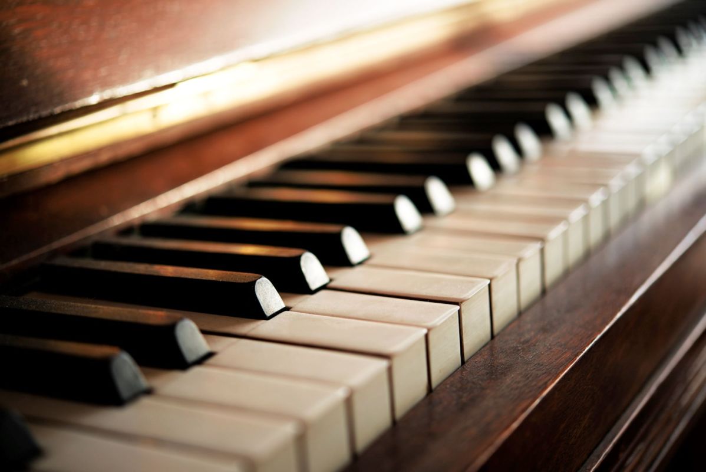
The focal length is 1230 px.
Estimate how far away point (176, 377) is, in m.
0.40
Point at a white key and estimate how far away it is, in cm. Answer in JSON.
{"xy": [342, 339], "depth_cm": 41.8}
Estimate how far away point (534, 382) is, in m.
0.43
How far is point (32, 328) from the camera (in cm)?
42.9
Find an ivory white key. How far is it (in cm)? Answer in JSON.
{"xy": [302, 365], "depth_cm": 40.1}
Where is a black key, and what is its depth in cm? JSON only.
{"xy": [165, 287], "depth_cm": 46.1}
